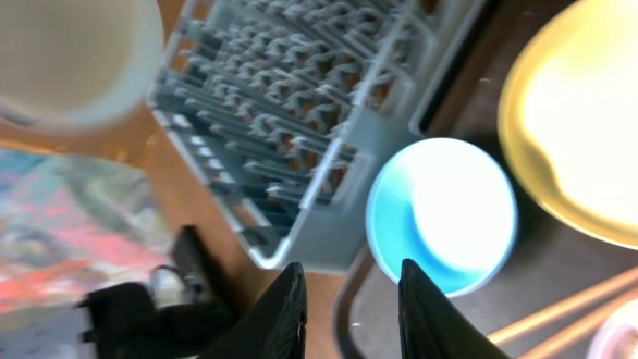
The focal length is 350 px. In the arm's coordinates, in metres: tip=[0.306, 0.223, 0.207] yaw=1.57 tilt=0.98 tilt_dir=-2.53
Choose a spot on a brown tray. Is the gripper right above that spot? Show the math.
Brown tray: pixel (562, 261)
Spot straight below the gripper: (543, 284)
Gap right in the image: about 0.015 m
Gap up in the image: about 0.016 m
Image right, in the arm's axes = (cos(yaw), sin(yaw)) = (cos(1.57), sin(1.57)) = (0.001, 1.000)
Image up, in the arm's axes = (-sin(yaw), cos(yaw)) = (-1.000, 0.001)
Move = gap right * image right + gap up * image up = 0.015 * (0.001, 1.000) + 0.016 * (-1.000, 0.001) = (-0.016, 0.015) m
New position = tip + move = (0.306, 0.223) + (-0.016, 0.015) = (0.290, 0.238) m
Distance to move = sqrt((-0.016)^2 + 0.015^2) = 0.022 m
Lined up (within 0.02 m)? 0.022 >= 0.02, so no
